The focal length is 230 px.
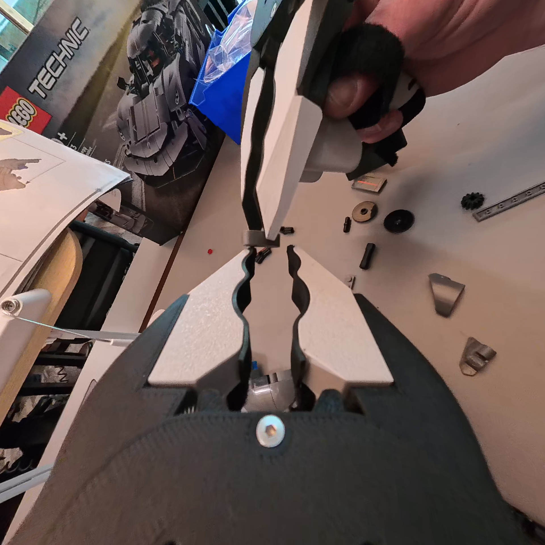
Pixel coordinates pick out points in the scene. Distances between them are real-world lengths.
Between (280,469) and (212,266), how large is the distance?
32.0cm

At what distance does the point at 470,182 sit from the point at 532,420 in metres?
0.169

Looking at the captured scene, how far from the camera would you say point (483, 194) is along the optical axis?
180mm

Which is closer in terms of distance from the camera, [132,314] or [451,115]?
[451,115]

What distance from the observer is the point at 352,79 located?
0.344 feet

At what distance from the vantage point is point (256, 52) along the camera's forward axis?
0.146 meters

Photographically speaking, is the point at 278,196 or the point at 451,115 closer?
the point at 278,196

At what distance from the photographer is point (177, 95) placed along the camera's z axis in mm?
397

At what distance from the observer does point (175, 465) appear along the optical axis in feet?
0.145

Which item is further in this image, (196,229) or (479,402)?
(196,229)

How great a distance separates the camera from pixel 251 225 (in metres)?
0.139

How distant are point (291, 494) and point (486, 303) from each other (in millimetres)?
184

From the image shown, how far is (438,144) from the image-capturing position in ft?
0.706

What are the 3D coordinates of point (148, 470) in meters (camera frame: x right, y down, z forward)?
(-0.024, 0.038, 0.044)

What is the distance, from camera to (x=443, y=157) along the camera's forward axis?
0.683ft

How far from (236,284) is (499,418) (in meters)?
0.173

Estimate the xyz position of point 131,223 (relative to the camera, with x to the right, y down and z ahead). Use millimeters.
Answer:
(-249, -86, 404)

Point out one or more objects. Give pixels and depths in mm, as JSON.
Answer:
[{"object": "set box", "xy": [117, 103], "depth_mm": 335}]
